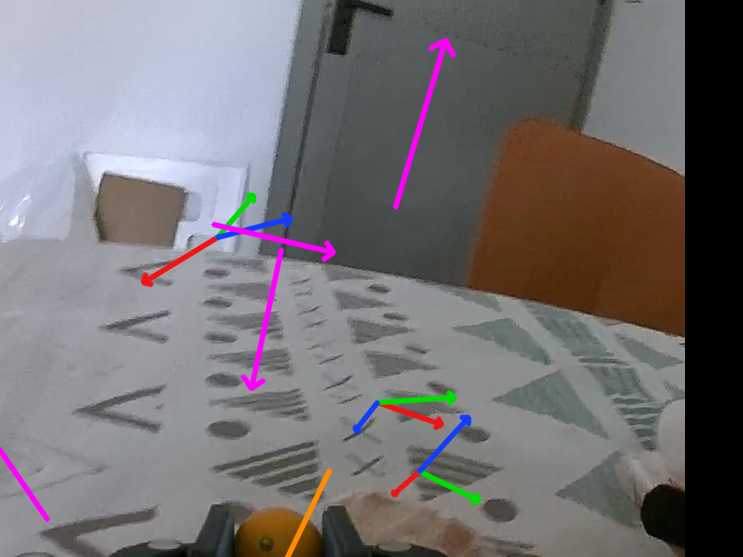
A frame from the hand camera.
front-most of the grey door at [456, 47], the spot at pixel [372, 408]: the spot at pixel [372, 408]
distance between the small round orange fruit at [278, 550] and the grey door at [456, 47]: 1.7 m
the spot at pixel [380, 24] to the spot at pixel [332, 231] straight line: 0.6 m
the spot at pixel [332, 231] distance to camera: 1.8 m
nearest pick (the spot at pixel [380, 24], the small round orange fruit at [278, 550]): the small round orange fruit at [278, 550]
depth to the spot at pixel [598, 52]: 1.6 m
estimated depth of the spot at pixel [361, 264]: 1.8 m
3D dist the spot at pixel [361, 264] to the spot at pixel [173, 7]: 0.9 m
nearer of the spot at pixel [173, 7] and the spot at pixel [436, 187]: the spot at pixel [173, 7]
